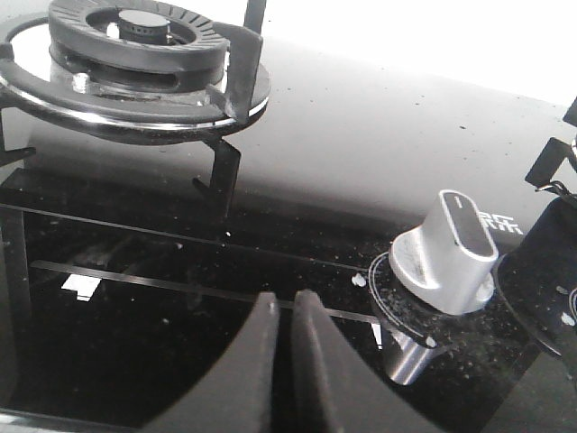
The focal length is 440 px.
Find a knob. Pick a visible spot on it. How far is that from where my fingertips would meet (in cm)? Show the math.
Where the fingertips would meet: at (287, 324), depth ~ 11.6 cm
Knob: at (444, 259), depth ~ 16.8 cm
Forward = object depth - fingertip depth = 16.8 - 11.6 = 5.2 cm
Right of the fingertips ~ 5.9 cm
Down from the fingertips ~ -1.0 cm
Straight-line distance = sqrt(forward**2 + right**2 + down**2) = sqrt(5.2**2 + 5.9**2 + (-1.0)**2) = 7.9 cm
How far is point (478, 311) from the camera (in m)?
0.189
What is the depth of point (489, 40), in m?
0.565
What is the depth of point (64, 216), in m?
0.182
